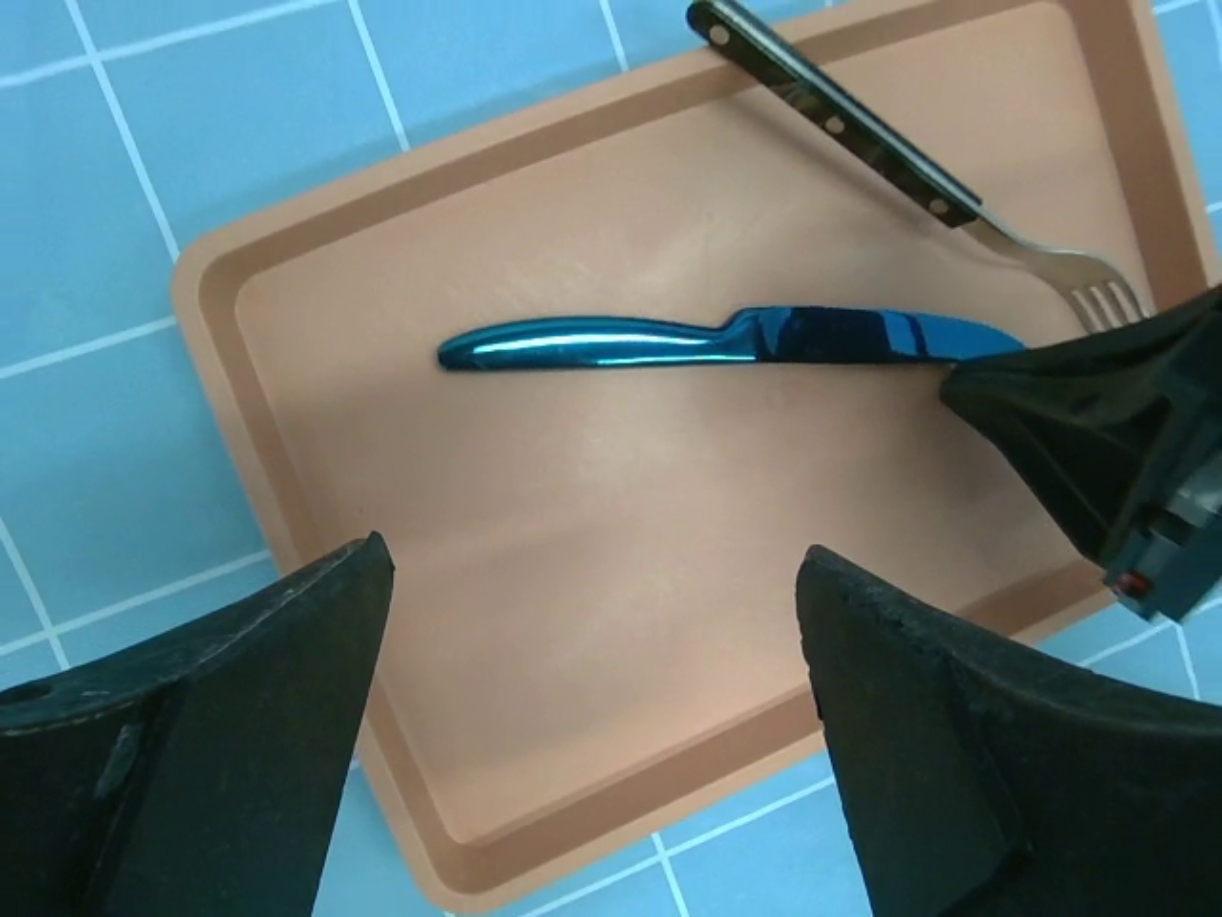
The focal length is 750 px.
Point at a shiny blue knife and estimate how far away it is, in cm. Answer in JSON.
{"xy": [724, 341], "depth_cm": 25.2}
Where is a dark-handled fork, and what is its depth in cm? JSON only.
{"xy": [898, 163], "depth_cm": 23.8}
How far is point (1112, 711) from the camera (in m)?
0.067
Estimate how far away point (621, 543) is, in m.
0.257
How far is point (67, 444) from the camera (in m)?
0.238
